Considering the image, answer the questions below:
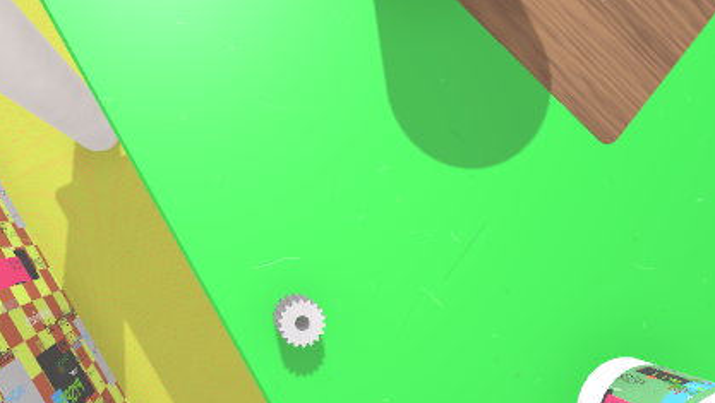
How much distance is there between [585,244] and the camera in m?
0.30

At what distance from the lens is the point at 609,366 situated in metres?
0.29

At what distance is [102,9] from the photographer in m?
0.23

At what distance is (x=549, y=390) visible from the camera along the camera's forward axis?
28.6cm

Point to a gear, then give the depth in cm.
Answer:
[304,326], 23.1 cm

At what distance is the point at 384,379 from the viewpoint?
25.8cm

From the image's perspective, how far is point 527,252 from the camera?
0.29 metres

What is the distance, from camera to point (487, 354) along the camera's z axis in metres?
0.28

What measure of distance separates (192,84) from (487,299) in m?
0.19

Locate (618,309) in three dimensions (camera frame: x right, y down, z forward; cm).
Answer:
(14.5, 6.2, 30.1)

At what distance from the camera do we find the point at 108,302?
969mm

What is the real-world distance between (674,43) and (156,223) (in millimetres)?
933

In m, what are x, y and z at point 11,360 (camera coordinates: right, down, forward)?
(-0.482, 0.223, 0.614)
